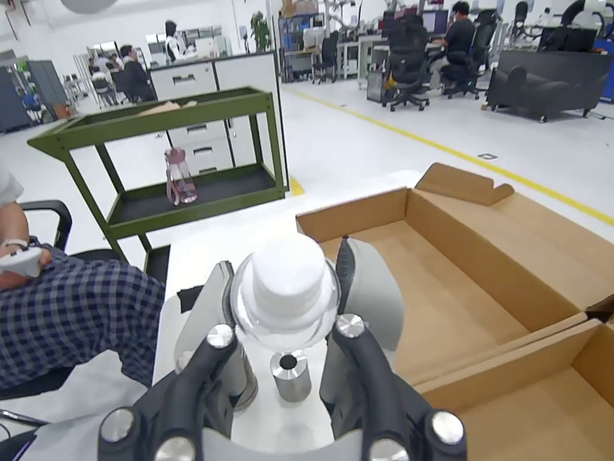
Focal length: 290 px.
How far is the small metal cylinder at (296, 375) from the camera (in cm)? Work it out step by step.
True size ≈ 3.6 cm
Opposite edges: (274, 380), (309, 373)
Size in pixels = √((309 - 274)² + (380 - 373)²) = 36 px
Depth = focal length × true size / size in pixels = 290 × 3.6 / 36 = 29.0 cm
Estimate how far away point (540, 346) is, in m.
0.24
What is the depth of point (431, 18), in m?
3.66
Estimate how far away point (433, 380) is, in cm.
23.7
